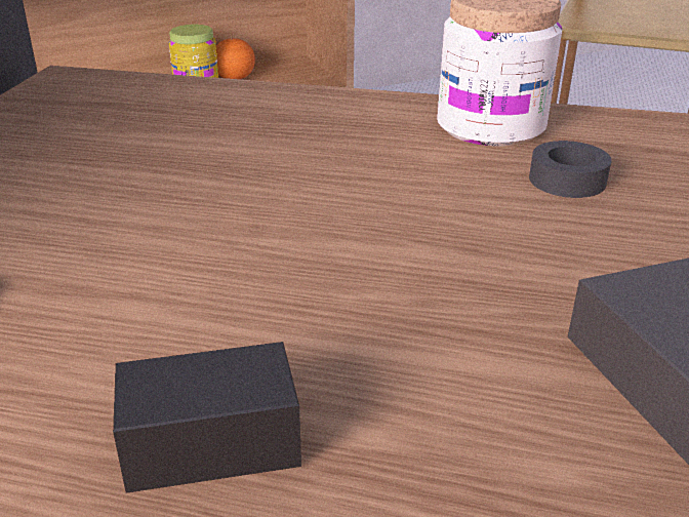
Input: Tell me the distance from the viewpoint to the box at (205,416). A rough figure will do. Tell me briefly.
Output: The box at (205,416) sits 304mm from the camera.
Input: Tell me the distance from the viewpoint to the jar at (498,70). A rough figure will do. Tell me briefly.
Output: The jar at (498,70) sits 573mm from the camera.
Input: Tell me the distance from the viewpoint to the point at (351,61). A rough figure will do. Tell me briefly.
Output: The point at (351,61) sits 1414mm from the camera.
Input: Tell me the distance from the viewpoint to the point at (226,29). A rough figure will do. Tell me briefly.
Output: The point at (226,29) sits 1492mm from the camera.
